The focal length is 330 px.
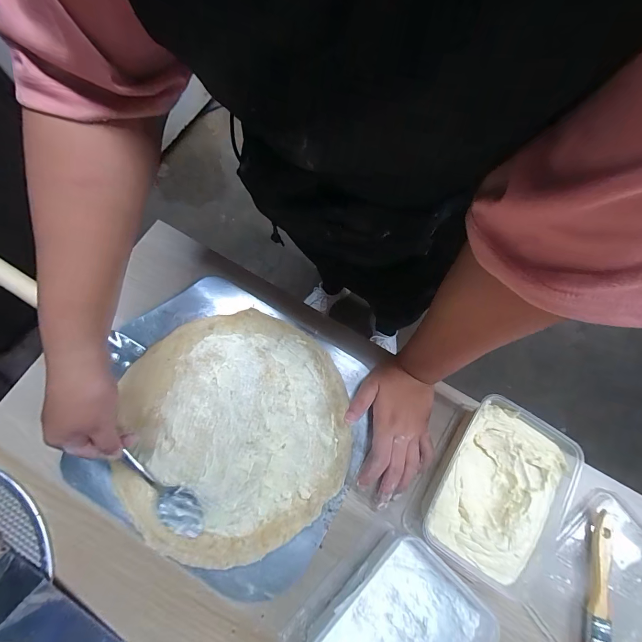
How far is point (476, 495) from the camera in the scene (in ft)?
1.173

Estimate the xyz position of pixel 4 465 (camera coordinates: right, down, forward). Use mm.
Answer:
(-378, 173, 388)

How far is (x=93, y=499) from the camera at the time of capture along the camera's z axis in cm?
36.9

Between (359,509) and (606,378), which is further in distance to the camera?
(606,378)

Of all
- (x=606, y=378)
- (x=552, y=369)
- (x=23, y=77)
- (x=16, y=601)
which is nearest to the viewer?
(x=23, y=77)

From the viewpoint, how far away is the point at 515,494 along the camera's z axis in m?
0.354

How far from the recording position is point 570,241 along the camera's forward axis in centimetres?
17.8

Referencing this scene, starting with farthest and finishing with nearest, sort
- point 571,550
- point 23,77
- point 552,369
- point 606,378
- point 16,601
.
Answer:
point 606,378 → point 552,369 → point 571,550 → point 16,601 → point 23,77

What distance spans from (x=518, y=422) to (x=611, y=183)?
0.300 meters

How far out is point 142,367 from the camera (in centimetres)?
40.4

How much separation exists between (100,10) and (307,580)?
1.718 feet

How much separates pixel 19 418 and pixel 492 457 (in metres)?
0.569

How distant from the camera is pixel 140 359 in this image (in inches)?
16.01

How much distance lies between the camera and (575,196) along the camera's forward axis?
157mm

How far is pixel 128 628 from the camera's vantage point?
342mm

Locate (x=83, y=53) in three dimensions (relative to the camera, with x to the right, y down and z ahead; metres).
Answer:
(-0.157, -0.177, 0.215)

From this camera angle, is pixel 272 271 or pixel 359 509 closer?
pixel 359 509

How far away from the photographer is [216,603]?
356mm

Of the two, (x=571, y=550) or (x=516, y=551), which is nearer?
(x=516, y=551)

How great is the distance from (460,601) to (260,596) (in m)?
0.209

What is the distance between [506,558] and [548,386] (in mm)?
1009

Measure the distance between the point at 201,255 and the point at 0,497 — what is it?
14.54 inches

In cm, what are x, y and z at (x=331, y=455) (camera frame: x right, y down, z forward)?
(1.3, 16.3, 39.4)
